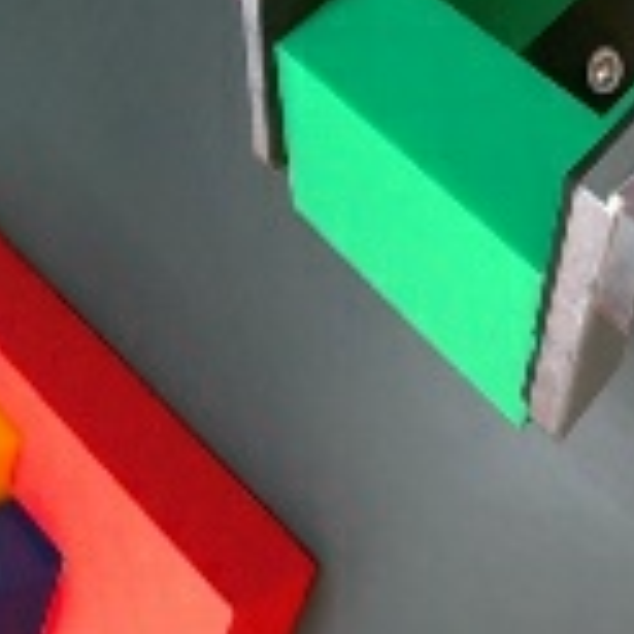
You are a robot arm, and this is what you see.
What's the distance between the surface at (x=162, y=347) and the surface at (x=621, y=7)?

That's roughly 18.9 centimeters.

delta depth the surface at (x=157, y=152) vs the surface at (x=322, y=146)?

Around 16.4 centimeters, I think.

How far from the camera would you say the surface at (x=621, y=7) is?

Roughly 22.8 centimeters.

